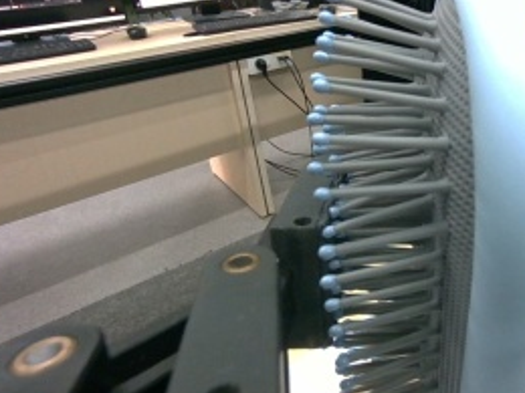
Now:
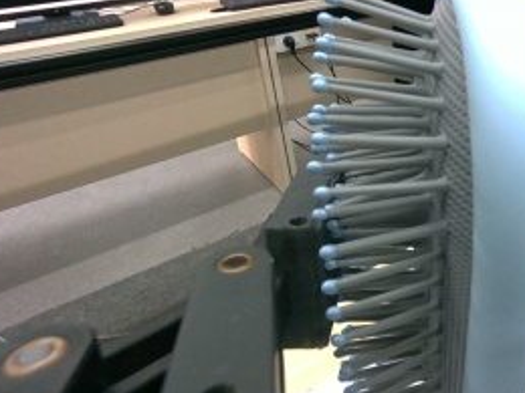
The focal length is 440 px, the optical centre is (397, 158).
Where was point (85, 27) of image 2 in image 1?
[57, 51]
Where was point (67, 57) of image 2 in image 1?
[42, 81]
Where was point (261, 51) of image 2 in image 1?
[233, 73]
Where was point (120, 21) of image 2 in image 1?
[92, 45]
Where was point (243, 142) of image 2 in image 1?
[216, 162]
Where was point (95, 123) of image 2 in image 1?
[66, 146]
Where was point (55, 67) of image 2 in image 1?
[30, 91]
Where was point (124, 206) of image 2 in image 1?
[93, 230]
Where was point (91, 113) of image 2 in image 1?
[62, 136]
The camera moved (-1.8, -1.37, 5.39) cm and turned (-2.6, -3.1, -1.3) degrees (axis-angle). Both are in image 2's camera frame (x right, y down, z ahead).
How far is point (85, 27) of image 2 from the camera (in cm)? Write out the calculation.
In image 1: (57, 51)
Lens distortion: small
Corrected for the turn = (57, 51) rotated by (2.6, 3.1, 1.3) degrees = (92, 27)
Shift in x = 92 - 85 = 7 px, too small to triangulate
Depth by eye ~ 126.3 cm
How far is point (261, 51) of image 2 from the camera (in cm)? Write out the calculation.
In image 1: (233, 73)
Lens distortion: small
Corrected for the turn = (233, 73) rotated by (2.6, 3.1, 1.3) degrees = (260, 50)
Shift in x = 260 - 261 = -1 px, too small to triangulate
Depth by eye ~ 148.6 cm
